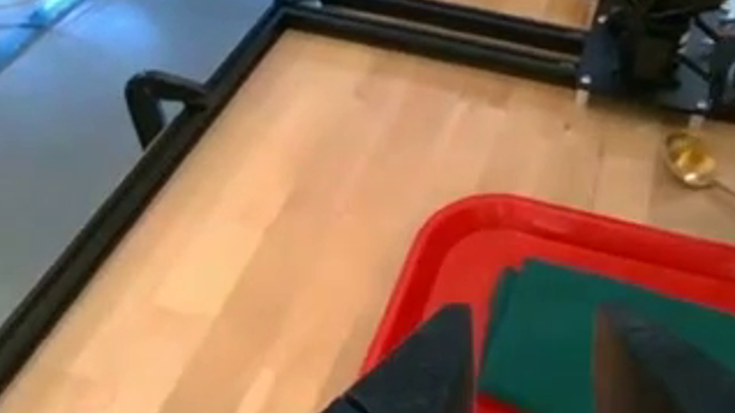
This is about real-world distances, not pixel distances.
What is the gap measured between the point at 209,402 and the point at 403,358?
0.438 meters

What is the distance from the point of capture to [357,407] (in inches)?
2.83

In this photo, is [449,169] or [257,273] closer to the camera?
[257,273]

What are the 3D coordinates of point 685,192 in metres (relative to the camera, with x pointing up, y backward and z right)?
(0.012, -0.610, 0.271)

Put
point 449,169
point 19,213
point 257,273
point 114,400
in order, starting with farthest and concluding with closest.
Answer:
point 19,213 → point 449,169 → point 257,273 → point 114,400

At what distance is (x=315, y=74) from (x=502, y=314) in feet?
1.064

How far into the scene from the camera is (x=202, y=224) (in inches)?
23.72

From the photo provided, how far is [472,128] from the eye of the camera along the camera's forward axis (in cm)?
67.4

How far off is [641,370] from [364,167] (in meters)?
0.565

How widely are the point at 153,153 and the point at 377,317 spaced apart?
0.244 metres

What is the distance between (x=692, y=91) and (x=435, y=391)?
2.179 ft

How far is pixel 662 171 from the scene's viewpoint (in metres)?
0.626

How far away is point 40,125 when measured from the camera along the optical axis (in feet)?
6.597

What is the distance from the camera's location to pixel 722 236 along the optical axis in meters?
0.574

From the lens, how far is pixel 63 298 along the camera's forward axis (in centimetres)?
54.6

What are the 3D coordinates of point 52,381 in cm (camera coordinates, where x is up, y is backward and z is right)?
(-11.5, -51.1, -20.4)

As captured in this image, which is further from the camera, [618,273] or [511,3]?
[511,3]

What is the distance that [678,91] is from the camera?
2.165ft

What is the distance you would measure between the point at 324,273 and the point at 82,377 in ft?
0.577

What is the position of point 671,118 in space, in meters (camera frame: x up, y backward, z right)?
(0.083, -0.674, 0.286)

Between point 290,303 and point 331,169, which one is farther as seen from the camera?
point 331,169

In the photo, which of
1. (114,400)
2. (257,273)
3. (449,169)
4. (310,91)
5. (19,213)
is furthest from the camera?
(19,213)

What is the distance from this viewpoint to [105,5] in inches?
94.59
